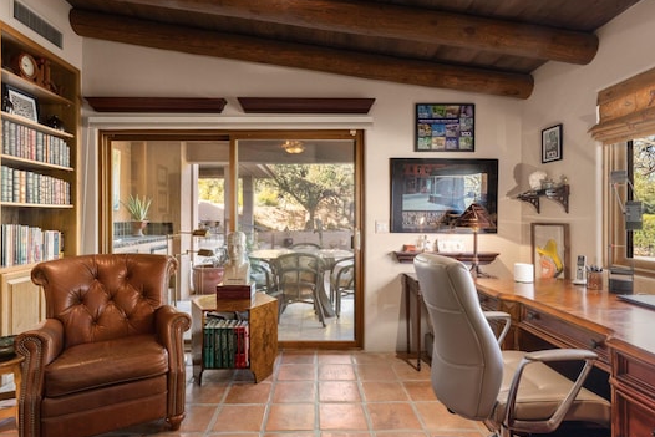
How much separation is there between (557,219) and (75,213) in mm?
4057

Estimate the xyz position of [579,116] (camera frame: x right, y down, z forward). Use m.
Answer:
(1.83, -0.74, 2.74)

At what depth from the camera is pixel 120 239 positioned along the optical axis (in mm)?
3567

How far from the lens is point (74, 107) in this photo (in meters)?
3.23

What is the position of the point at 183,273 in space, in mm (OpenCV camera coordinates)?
(-1484, 563, 3792)

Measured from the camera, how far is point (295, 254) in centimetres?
357

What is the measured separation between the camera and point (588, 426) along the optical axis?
2.33 metres

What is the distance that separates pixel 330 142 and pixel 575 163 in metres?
1.98

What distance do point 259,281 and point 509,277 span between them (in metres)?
2.36

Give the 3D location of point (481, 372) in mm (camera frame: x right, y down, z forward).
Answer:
(633, 638, 1567)

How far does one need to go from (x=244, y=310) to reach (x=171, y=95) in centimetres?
211

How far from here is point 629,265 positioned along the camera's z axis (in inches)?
92.2

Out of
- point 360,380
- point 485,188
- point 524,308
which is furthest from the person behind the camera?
point 485,188

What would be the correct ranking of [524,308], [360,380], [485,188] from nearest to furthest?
[524,308], [360,380], [485,188]

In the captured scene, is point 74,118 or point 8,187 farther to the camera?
point 74,118

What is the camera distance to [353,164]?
3557 mm

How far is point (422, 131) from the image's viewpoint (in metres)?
3.47

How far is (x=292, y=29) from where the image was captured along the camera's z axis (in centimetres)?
306

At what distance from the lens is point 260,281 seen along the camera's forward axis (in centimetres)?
358

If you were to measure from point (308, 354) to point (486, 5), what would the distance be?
3056 mm

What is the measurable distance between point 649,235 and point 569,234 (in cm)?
55

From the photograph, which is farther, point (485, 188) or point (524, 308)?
point (485, 188)

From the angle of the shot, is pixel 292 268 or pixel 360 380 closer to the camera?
pixel 360 380
